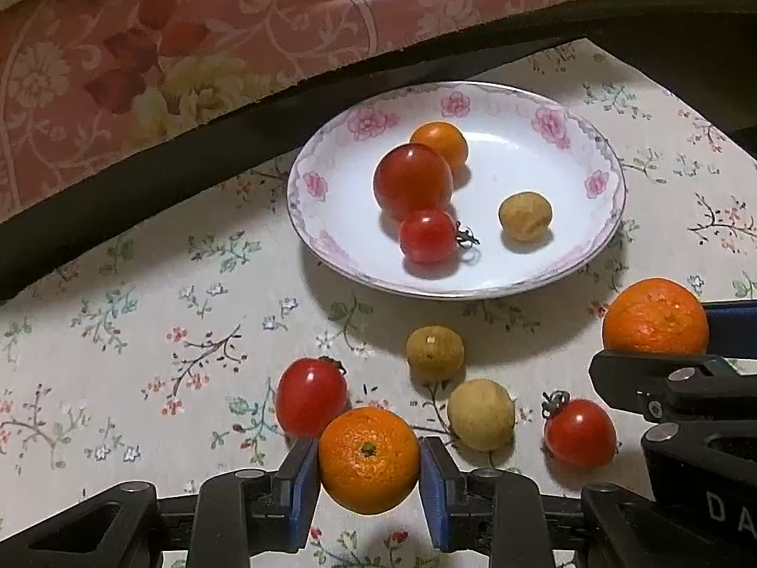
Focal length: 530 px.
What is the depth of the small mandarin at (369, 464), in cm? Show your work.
Real size ≈ 3.1 cm
Edge pixels: (369, 406), (369, 515)
Size in the image = 515 - 406 = 109 px
Distance = focal length × real size / size in the image = 530 × 3.1 / 109 = 15.1 cm
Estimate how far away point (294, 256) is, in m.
0.297
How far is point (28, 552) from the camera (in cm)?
6.4
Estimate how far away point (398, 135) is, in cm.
32.4
